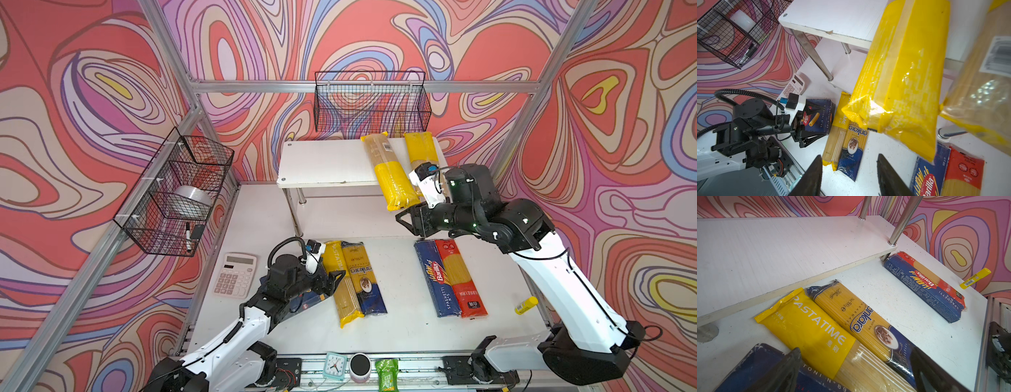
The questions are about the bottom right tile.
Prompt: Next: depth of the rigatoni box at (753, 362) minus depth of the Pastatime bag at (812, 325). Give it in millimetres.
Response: -78mm

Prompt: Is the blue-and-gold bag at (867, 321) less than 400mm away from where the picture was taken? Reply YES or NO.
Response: YES

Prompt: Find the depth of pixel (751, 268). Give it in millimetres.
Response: 179mm

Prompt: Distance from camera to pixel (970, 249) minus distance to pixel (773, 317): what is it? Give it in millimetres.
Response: 326mm

